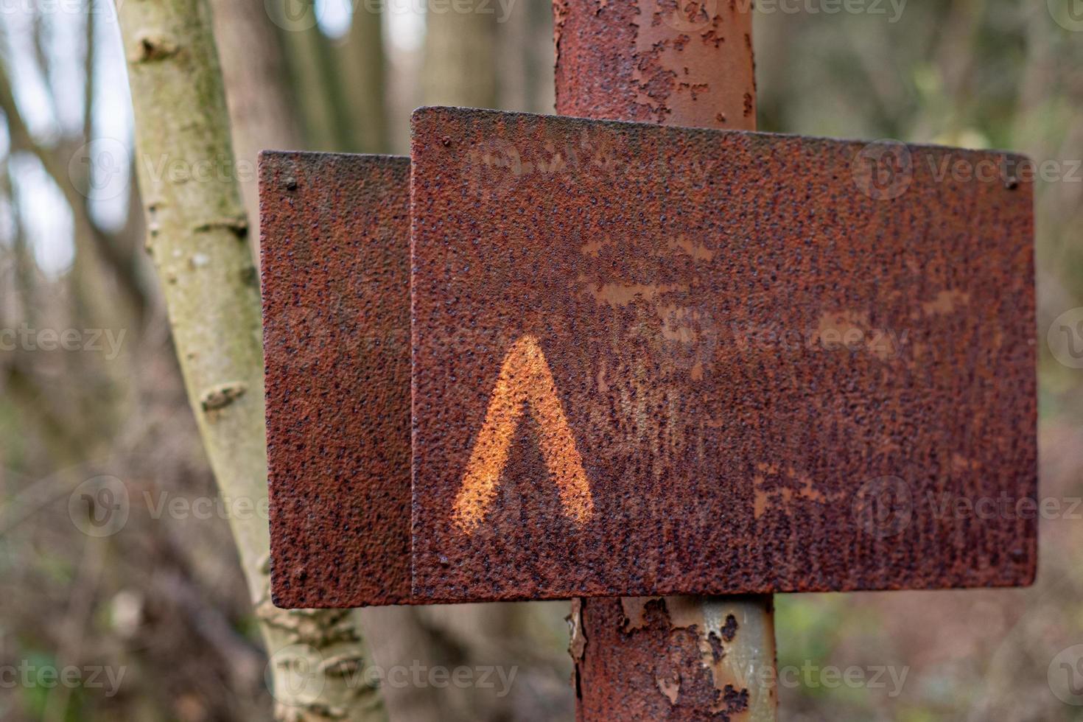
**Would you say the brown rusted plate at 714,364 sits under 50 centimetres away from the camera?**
Yep

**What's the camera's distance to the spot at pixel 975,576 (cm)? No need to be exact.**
43

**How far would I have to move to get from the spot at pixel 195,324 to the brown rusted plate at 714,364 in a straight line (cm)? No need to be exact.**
24

